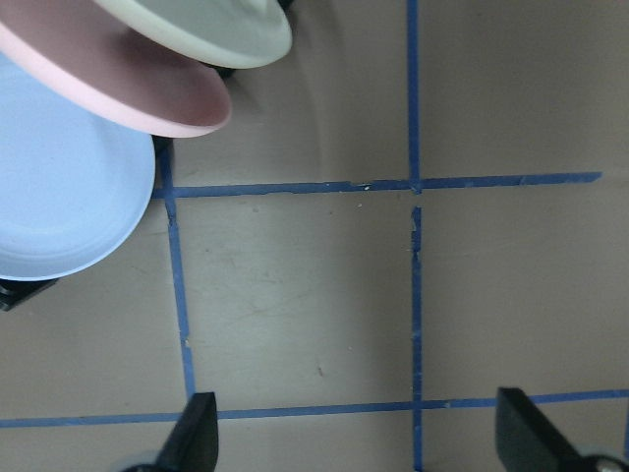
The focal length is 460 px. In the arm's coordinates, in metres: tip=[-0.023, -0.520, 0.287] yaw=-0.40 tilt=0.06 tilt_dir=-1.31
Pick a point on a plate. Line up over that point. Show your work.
Plate: pixel (77, 174)
Spot straight below the gripper: (319, 246)
Error right in the picture ≈ -0.219 m
Error up in the picture ≈ 0.077 m
Picture right, in the arm's axes = (cos(yaw), sin(yaw)) = (cos(-0.40), sin(-0.40)) = (0.921, -0.389)
Picture up, in the arm's axes = (-sin(yaw), cos(yaw)) = (0.389, 0.921)
Move = error right × picture right + error up × picture up = -0.219 × (0.921, -0.389) + 0.077 × (0.389, 0.921) = (-0.172, 0.156) m
Target = tip + move = (-0.023, -0.520) + (-0.172, 0.156) = (-0.195, -0.364) m
Distance to move = √((-0.172)² + 0.156²) = 0.232 m
Lined up already (within 0.02 m)? 0.232 ≥ 0.02, so no
